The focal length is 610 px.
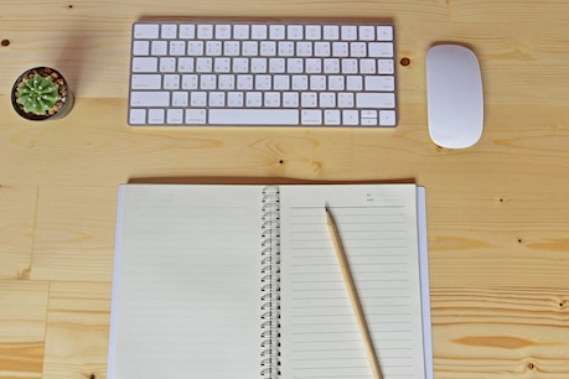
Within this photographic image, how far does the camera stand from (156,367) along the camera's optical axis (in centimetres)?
71

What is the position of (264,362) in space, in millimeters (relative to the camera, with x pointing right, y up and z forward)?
(-24, -205, 714)

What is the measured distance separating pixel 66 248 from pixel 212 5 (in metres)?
0.38

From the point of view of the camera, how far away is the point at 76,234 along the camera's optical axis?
0.75m

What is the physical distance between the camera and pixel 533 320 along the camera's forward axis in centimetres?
74

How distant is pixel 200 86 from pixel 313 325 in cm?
34

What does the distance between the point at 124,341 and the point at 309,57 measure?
1.42 feet

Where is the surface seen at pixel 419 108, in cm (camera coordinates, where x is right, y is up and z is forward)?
(18, 11, 81)

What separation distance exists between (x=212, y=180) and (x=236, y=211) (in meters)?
0.05

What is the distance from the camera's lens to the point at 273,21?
0.83 meters

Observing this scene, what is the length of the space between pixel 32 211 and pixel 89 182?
0.26 feet

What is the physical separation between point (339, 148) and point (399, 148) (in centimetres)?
8

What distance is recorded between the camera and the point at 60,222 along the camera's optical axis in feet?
2.48

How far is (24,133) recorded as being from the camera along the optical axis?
2.58 feet

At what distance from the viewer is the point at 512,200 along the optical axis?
2.54 ft

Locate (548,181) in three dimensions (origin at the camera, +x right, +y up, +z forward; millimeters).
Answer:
(336, 10, 782)

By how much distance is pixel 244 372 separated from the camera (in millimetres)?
710

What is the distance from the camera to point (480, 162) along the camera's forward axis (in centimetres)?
78
